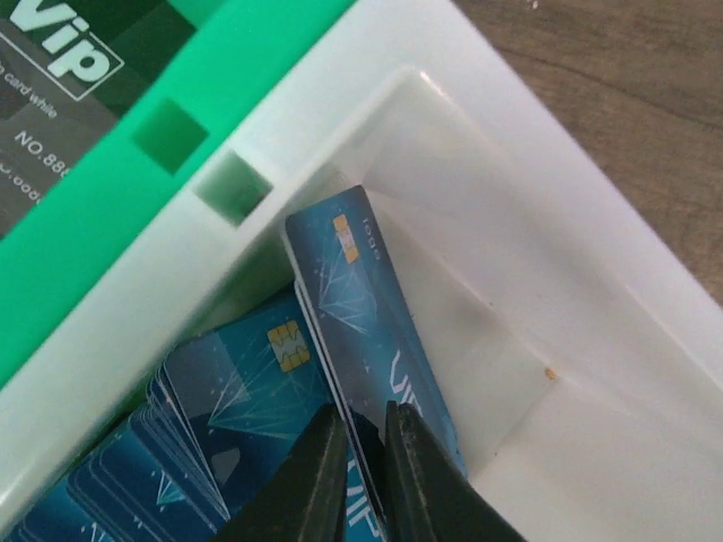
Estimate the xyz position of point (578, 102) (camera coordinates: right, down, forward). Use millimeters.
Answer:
(73, -56, 145)

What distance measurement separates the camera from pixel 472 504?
56mm

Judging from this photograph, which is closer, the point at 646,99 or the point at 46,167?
the point at 46,167

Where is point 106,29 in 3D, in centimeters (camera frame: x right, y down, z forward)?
(-6.7, -6.4, 11.6)

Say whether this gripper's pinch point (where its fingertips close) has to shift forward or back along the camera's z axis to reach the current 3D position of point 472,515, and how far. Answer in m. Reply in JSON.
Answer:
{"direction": "back", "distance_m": 0.041}

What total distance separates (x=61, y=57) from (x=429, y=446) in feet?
0.430

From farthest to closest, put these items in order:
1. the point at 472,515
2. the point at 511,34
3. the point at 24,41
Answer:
the point at 511,34 → the point at 24,41 → the point at 472,515

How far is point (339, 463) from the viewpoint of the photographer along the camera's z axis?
0.074 meters

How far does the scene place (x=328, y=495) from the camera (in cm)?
6.5

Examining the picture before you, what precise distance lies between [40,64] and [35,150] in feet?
0.073

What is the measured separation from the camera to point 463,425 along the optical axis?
0.145m

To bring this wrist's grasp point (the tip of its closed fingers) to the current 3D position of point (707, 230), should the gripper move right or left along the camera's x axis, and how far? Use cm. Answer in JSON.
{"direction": "right", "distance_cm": 12.2}

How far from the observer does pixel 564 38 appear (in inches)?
5.60

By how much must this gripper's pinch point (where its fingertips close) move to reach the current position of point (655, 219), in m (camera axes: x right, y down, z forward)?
(0.102, -0.052, 0.057)

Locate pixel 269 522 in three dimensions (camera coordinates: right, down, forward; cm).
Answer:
(-1.1, 3.0, 5.2)

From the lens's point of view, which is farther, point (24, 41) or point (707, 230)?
point (707, 230)

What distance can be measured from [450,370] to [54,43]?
5.73 inches

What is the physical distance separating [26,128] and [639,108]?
0.612 feet

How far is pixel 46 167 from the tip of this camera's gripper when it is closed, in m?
0.107

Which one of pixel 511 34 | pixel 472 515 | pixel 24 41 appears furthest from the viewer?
pixel 511 34

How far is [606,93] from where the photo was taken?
0.479 ft

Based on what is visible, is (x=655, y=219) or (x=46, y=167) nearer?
(x=46, y=167)

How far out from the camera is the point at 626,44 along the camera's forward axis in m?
0.146

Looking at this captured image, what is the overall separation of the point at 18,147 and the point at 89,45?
0.107ft

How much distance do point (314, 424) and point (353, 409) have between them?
0.011 m

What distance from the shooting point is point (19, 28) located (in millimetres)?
112

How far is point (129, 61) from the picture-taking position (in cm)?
11.7
